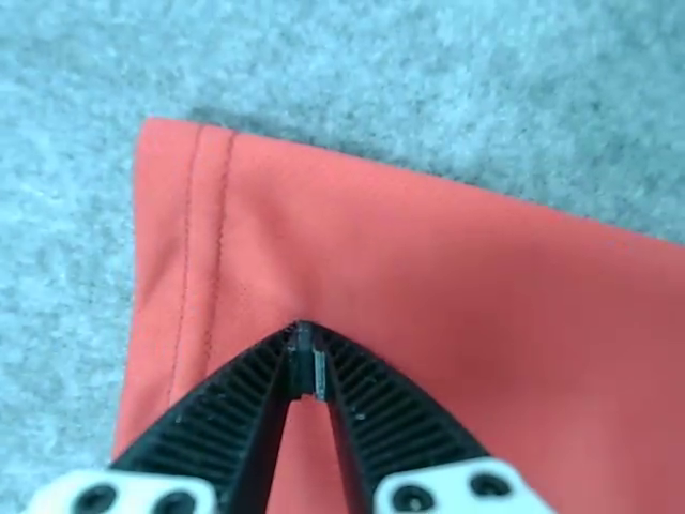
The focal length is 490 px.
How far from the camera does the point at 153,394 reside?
0.419ft

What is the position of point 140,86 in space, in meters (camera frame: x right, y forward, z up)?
(-0.045, 0.116, 0.040)

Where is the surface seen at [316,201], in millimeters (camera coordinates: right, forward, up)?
(-4, 118, 13)

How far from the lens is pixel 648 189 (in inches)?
5.01

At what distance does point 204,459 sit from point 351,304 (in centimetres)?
5.4

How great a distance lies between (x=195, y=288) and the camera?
0.122 metres

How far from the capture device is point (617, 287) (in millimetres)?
122

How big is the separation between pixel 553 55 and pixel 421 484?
0.102m

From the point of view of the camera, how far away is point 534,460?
5.33 inches

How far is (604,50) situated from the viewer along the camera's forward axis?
0.387ft

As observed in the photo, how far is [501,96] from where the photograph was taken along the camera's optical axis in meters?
0.121

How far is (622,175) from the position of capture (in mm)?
126

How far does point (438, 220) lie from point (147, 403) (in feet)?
0.292

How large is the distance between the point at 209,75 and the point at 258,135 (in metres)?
0.018

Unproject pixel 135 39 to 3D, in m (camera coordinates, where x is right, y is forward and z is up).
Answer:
(-0.045, 0.113, 0.050)

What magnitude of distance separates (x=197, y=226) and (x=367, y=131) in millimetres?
48

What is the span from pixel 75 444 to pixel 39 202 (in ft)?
0.233

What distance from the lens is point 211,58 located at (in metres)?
0.115
